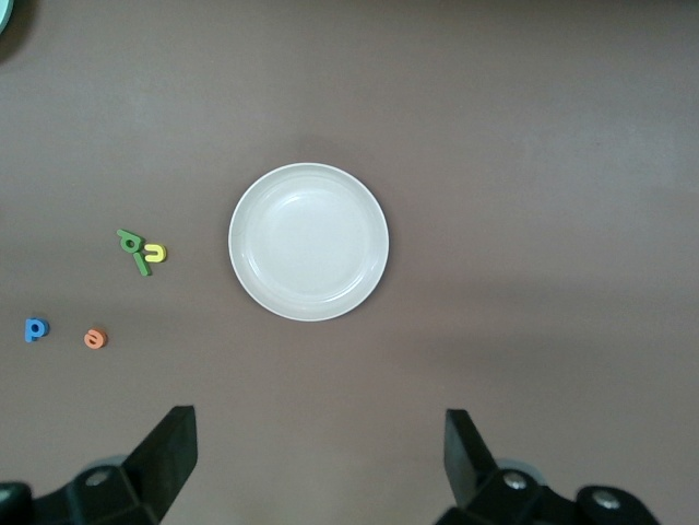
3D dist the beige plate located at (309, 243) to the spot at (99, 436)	417 millimeters
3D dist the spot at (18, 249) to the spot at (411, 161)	528 millimeters
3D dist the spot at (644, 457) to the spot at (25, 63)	972 millimeters
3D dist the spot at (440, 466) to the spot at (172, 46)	659 millimeters
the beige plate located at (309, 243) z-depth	546 millimeters
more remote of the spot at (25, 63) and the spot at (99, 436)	the spot at (99, 436)
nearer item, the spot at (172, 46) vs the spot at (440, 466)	the spot at (172, 46)
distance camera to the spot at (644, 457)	597 millimeters
